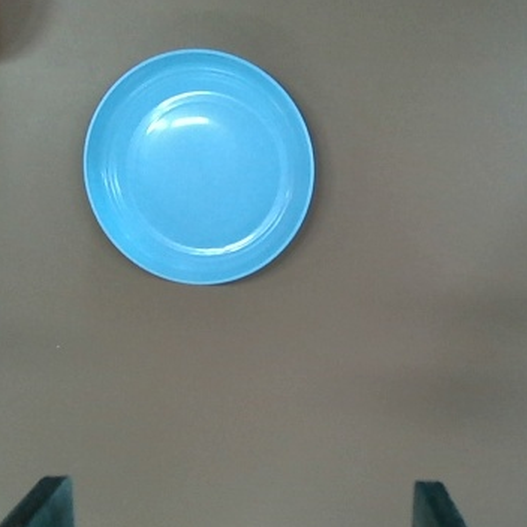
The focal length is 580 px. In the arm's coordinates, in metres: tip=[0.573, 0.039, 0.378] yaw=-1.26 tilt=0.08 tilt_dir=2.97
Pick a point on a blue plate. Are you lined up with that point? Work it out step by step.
Blue plate: at (198, 153)
Where the gripper would land: (285, 272)
Offset right in the picture ≈ -0.076 m
Offset up in the picture ≈ 0.109 m
Picture right, in the arm's axes = (cos(yaw), sin(yaw)) = (cos(-1.26), sin(-1.26)) = (0.306, -0.952)
Picture up, in the arm's axes = (-sin(yaw), cos(yaw)) = (0.952, 0.306)
Move = offset right · picture right + offset up · picture up = -0.076 · (0.306, -0.952) + 0.109 · (0.952, 0.306) = (0.081, 0.106) m
Goal = tip + move = (0.573, 0.039) + (0.081, 0.106) = (0.654, 0.145) m
Length of the move = √(0.081² + 0.106²) = 0.133 m
Lined up (within 0.02 m)? 0.133 ≥ 0.02, so no
